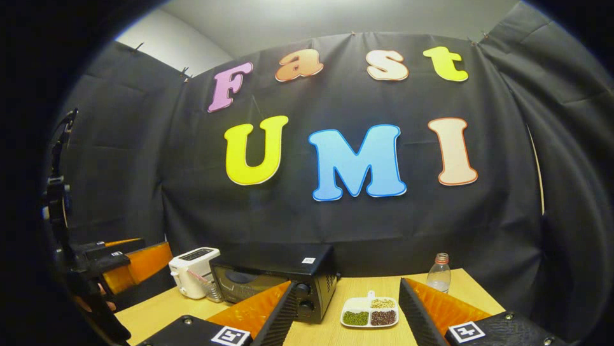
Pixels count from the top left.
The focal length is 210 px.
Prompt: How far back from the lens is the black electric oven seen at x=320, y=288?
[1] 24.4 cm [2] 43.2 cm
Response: 2

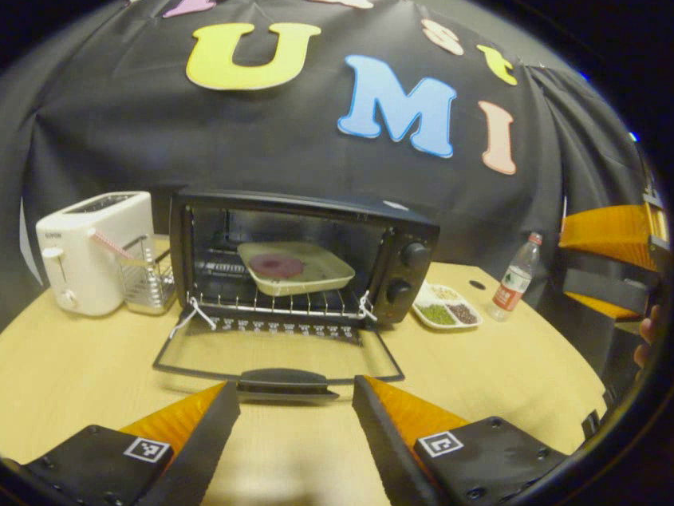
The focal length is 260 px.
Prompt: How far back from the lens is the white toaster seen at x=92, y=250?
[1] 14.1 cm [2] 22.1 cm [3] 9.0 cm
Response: 2

